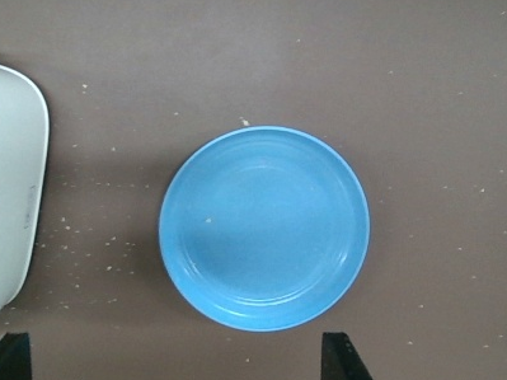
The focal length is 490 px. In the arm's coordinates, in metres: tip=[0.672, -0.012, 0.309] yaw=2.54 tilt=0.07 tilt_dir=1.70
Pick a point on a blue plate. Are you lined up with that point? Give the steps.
Blue plate: pixel (263, 228)
Spot straight below the gripper: (182, 179)
Error right in the picture ≈ 0.077 m
Error up in the picture ≈ -0.052 m
Picture right, in the arm's axes = (cos(yaw), sin(yaw)) = (cos(2.54), sin(2.54)) = (-0.824, 0.566)
Picture up, in the arm's axes = (-sin(yaw), cos(yaw)) = (-0.566, -0.824)
Move = error right × picture right + error up × picture up = 0.077 × (-0.824, 0.566) + (-0.052) × (-0.566, -0.824) = (-0.034, 0.086) m
Target = tip + move = (0.672, -0.012) + (-0.034, 0.086) = (0.638, 0.074) m
Length of the move = √((-0.034)² + 0.086²) = 0.092 m
Lined up (within 0.02 m)? 0.092 ≥ 0.02, so no
